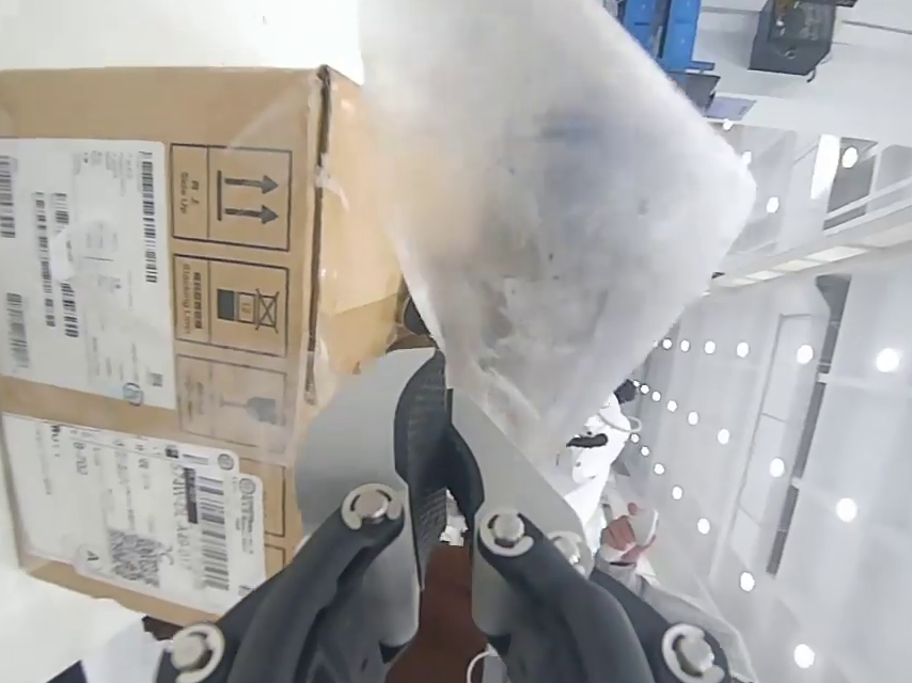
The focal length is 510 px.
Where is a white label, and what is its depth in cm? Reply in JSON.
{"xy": [76, 217], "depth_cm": 19.3}
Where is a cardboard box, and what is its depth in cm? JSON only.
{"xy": [186, 256], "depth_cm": 18.6}
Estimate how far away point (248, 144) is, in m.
0.170
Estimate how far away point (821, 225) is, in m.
5.883
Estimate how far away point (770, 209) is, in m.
6.330
